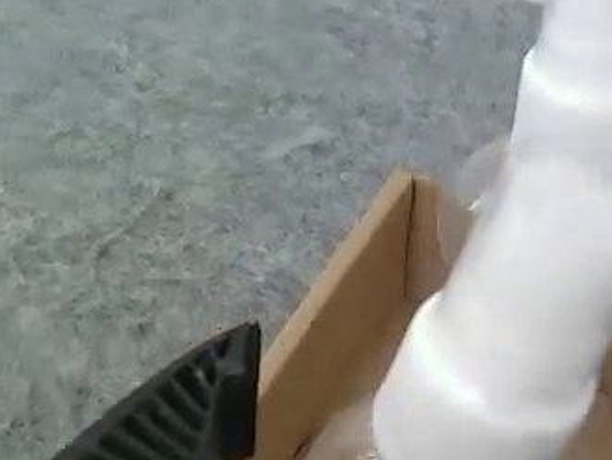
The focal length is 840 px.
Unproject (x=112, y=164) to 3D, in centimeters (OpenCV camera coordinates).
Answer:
(-6.5, -2.2, 28.5)

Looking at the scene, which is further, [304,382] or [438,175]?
[438,175]

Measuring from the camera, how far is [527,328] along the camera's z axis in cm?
8.8

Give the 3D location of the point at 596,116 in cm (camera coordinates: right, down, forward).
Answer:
(4.5, -1.8, 12.8)

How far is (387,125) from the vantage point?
11.85 inches

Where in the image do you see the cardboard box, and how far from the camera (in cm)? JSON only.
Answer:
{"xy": [339, 285], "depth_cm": 19.6}

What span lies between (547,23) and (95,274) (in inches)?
6.67

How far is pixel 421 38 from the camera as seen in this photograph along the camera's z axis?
1.095 ft

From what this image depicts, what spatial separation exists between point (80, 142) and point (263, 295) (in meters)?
0.089

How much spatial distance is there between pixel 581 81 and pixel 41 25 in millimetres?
256

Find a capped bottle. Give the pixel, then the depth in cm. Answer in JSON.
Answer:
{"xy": [536, 239], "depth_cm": 8.5}

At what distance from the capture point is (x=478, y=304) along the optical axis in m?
0.091

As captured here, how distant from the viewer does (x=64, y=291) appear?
9.97 inches

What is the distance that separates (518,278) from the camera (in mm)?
86

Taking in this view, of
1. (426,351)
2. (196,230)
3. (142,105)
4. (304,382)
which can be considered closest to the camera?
(426,351)

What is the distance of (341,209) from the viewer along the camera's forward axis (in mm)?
276

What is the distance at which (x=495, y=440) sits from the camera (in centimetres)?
9.4

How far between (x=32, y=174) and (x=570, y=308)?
0.230 metres

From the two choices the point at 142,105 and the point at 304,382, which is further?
the point at 142,105
